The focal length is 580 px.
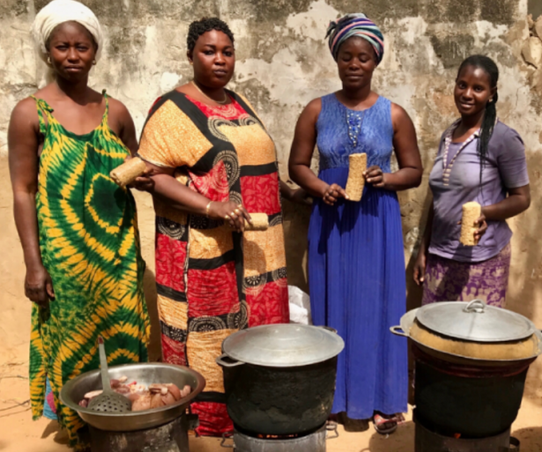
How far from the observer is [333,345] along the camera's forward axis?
2652 mm

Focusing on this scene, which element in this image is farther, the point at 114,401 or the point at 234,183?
the point at 234,183

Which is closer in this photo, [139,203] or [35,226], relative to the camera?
[35,226]

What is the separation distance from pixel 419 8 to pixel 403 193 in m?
1.27

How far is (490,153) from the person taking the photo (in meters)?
3.26

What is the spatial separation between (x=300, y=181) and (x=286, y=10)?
127cm

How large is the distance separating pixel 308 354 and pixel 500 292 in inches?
58.3

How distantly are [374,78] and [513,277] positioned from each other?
1704mm

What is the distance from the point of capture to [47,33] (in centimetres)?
286

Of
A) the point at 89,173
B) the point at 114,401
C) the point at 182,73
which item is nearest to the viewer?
the point at 114,401

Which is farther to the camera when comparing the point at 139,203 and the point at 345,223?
the point at 139,203

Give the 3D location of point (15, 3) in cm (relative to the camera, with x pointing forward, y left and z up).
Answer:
(399, 176, 153)

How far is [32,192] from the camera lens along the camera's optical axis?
2982 millimetres

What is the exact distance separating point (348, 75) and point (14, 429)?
2.99 m

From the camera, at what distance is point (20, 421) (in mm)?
3730

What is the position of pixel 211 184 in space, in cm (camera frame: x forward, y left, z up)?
(311, 32, 22)

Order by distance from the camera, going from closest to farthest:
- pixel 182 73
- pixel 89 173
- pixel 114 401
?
pixel 114 401 → pixel 89 173 → pixel 182 73

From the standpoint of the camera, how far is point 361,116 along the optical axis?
3.42 meters

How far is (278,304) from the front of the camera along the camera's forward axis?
135 inches

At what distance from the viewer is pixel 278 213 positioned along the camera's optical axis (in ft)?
11.2

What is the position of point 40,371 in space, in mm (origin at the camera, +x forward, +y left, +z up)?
(3324, 1324, -834)

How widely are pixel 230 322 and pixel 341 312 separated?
70cm

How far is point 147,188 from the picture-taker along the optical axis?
3023mm
